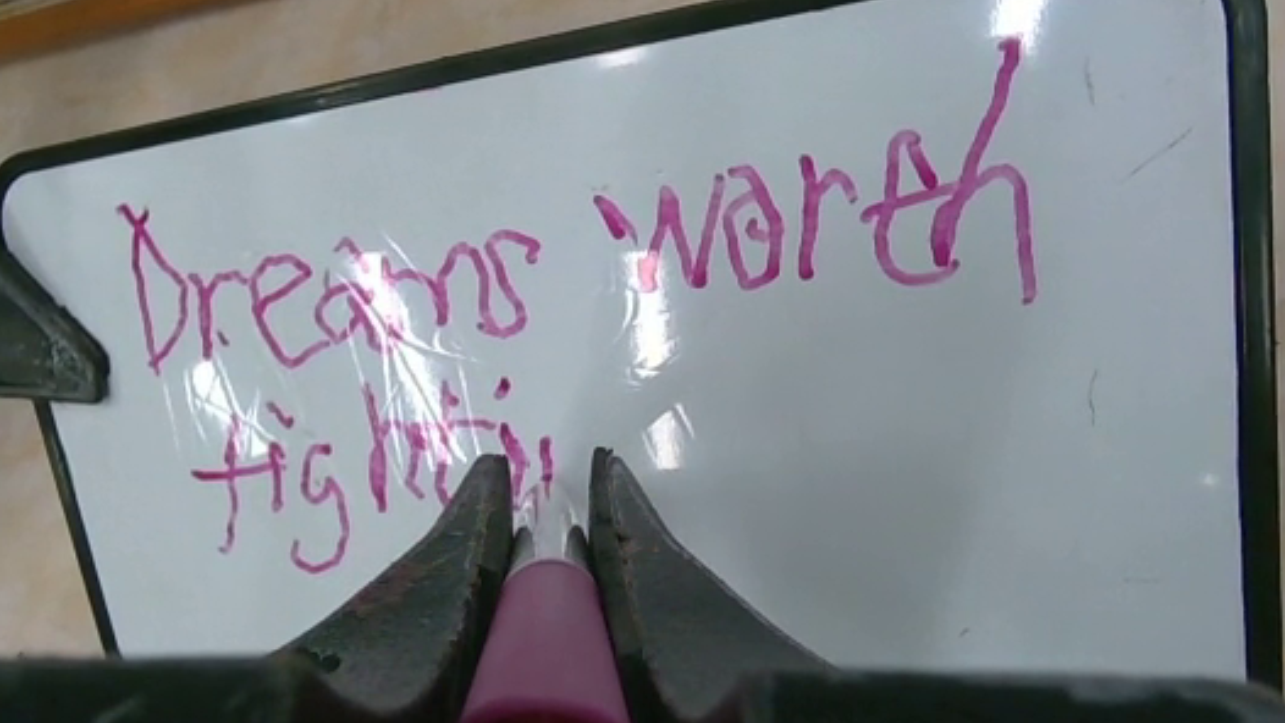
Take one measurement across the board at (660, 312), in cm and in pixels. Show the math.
True span ≈ 27.2 cm
Endpoints: (88, 327), (1272, 298)
Span in the image = √((1272 − 88)² + (327 − 298)²) = 1184 px
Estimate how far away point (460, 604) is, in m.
0.09
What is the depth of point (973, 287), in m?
0.18
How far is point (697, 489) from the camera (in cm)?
21.0
